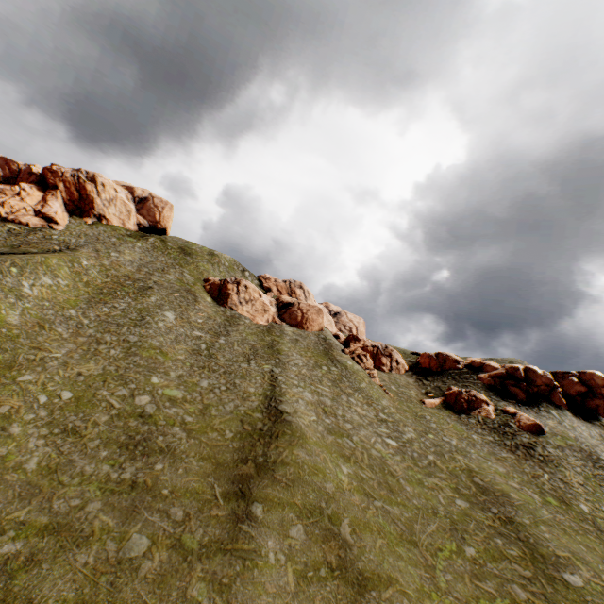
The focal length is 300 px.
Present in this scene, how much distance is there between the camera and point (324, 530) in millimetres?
18812

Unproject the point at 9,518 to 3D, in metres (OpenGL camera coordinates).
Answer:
(-15.12, -11.21, -15.63)

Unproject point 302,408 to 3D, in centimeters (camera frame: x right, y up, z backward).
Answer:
(5, -1078, -3066)

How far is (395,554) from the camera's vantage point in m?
18.7

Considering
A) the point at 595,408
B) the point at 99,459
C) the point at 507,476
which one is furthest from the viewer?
the point at 595,408

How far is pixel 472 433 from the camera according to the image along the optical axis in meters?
38.1

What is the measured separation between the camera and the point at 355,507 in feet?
69.5

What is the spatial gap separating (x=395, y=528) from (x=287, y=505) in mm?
7835

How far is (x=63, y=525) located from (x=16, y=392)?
12.7 metres

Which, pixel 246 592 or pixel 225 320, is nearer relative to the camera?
pixel 246 592

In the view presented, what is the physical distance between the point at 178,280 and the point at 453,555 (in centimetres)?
5384

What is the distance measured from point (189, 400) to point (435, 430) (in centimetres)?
2902

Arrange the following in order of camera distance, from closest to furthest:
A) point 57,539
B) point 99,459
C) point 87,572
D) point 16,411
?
point 87,572 → point 57,539 → point 99,459 → point 16,411

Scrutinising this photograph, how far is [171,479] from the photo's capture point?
19906 mm

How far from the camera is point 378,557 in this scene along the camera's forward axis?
59.5 feet

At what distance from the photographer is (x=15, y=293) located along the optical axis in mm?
31219

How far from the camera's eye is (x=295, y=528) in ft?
60.3

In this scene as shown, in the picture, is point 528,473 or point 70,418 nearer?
point 70,418

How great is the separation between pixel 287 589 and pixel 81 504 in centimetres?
1233

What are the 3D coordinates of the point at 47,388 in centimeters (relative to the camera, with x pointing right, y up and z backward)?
(-2074, -704, -2462)

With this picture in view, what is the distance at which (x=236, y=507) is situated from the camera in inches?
734

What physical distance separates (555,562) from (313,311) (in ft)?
145

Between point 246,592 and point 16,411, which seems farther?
point 16,411
